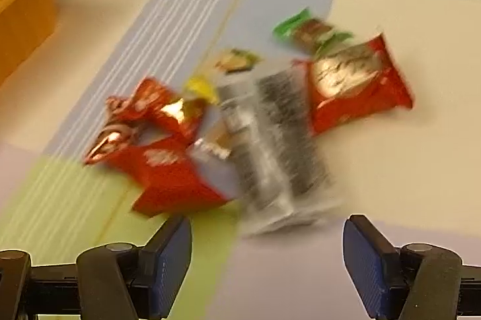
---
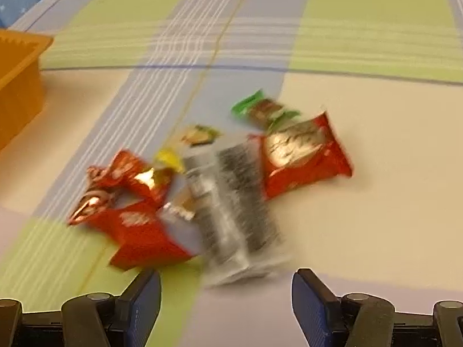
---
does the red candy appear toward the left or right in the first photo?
Right
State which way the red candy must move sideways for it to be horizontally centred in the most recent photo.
Left
